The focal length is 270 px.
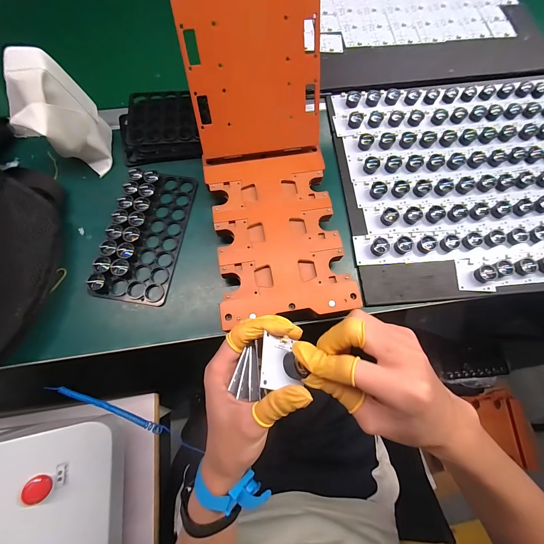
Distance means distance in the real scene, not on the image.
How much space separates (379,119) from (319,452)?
531 mm

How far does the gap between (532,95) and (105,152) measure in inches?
28.32

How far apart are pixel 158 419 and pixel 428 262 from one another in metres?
0.550

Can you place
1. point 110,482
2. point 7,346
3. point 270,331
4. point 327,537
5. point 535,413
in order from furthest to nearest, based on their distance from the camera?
point 535,413, point 110,482, point 327,537, point 7,346, point 270,331

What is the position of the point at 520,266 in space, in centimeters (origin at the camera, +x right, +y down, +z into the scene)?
(33.6, -0.8, 36.0)

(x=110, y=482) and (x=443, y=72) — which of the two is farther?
(x=443, y=72)

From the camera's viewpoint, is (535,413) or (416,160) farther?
(535,413)

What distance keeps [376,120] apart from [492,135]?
7.35 inches

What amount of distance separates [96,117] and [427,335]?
973 millimetres

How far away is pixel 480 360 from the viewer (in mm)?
841

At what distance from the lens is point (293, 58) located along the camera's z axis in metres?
0.319

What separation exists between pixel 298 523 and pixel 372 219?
43.7 cm

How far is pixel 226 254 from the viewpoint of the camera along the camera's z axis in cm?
33.9

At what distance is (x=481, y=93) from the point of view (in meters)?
0.455

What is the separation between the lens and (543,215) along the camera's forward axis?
398 mm

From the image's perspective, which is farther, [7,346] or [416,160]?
[416,160]

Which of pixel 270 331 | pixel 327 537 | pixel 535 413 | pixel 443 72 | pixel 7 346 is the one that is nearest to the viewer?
pixel 270 331

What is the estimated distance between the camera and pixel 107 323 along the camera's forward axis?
1.186ft

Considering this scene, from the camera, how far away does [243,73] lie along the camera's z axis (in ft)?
1.056

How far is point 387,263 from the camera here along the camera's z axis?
0.371 meters

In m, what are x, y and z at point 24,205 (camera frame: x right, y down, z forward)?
(-0.327, -0.088, 0.352)

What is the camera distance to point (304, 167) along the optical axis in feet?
1.249

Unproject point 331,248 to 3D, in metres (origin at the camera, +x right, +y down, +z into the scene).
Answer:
(0.076, -0.030, 0.344)
